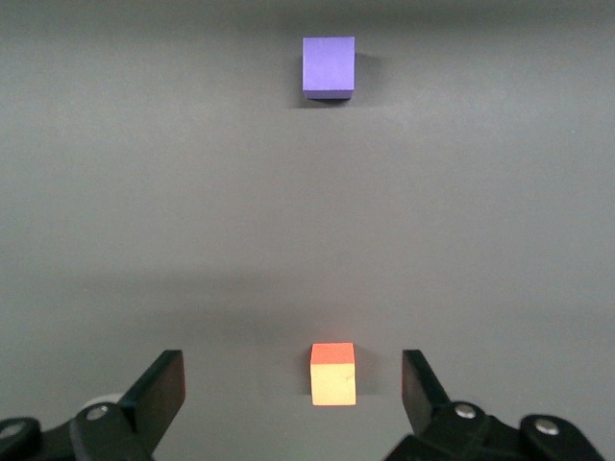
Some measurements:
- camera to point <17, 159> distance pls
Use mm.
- Roughly 537 millimeters
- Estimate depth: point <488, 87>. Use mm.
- Roughly 485 millimeters
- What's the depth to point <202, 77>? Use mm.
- Roughly 504 millimeters
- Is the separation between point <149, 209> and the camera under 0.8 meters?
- Yes
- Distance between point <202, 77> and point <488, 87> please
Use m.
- Roughly 0.383 meters
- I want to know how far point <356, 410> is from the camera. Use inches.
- Roughly 22.5 inches
